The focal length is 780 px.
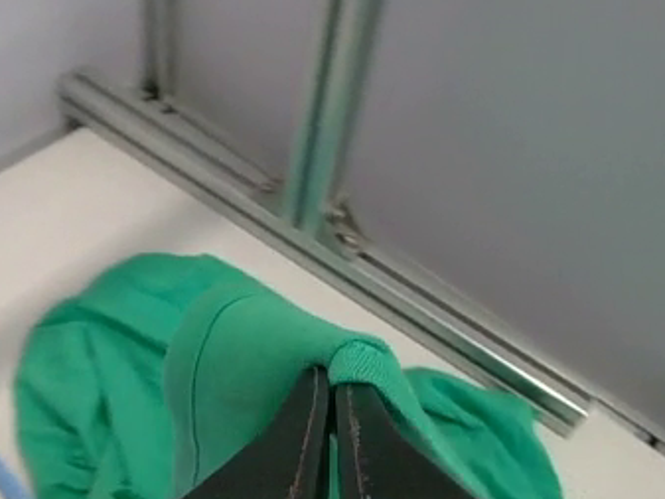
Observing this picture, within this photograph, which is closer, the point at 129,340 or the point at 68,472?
the point at 68,472

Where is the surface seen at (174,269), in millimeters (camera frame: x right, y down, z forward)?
(-139, 18, 688)

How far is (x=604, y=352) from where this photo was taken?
706 millimetres

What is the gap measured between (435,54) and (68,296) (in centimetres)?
37.2

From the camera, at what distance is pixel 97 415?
0.577 meters

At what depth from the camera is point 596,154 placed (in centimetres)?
60.3

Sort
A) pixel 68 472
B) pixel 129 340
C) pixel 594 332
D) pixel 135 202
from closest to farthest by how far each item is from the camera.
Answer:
pixel 68 472 < pixel 129 340 < pixel 594 332 < pixel 135 202

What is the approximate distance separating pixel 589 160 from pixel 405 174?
0.185 meters

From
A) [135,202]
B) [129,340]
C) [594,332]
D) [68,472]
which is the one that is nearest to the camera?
[68,472]

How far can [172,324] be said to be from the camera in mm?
652

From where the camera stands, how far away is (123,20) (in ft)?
2.734

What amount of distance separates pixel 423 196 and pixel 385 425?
0.638 m

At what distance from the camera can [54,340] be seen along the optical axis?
0.612 m

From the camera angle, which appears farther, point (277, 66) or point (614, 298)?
point (277, 66)

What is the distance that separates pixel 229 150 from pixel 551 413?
1.464 ft

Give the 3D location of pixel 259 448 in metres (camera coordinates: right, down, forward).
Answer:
(-0.010, 0.026, 0.101)

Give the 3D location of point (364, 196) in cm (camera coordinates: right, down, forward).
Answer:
(3.2, -5.3, 78.9)

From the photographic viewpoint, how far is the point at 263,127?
86.1 centimetres

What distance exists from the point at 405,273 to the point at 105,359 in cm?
27.1

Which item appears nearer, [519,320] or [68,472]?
[68,472]

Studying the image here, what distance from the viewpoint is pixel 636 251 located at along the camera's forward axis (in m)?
0.628

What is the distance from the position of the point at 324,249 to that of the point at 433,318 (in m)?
0.118

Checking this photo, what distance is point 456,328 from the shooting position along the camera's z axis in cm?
66.8
